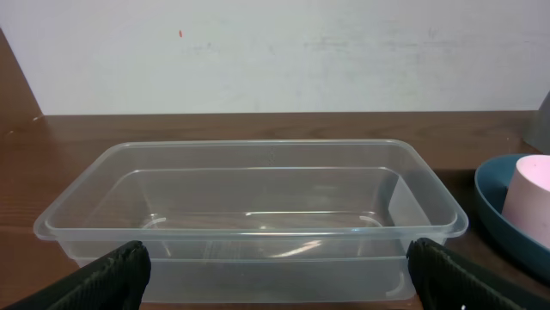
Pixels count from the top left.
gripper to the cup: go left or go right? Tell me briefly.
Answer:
Going by the photo, right.
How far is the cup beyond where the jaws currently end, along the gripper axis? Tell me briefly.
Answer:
Approximately 138mm.
